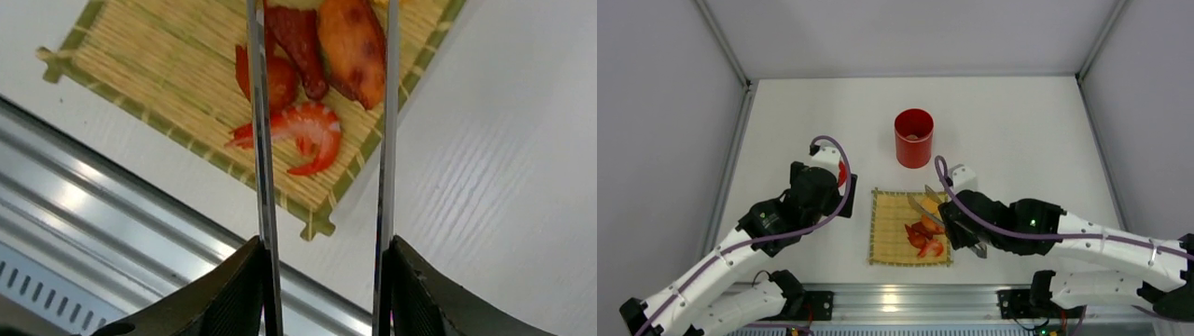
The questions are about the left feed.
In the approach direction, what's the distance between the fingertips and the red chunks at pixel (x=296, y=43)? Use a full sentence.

Along the gripper's pointing direction, the red chunks at pixel (x=296, y=43) lies ahead of the fingertips by 160 mm.

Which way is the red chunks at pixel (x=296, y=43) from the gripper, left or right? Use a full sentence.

With respect to the fingers, the red chunks at pixel (x=296, y=43) is located on the left.

